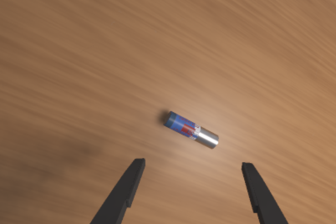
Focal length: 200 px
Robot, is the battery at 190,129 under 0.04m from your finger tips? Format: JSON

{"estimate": false}

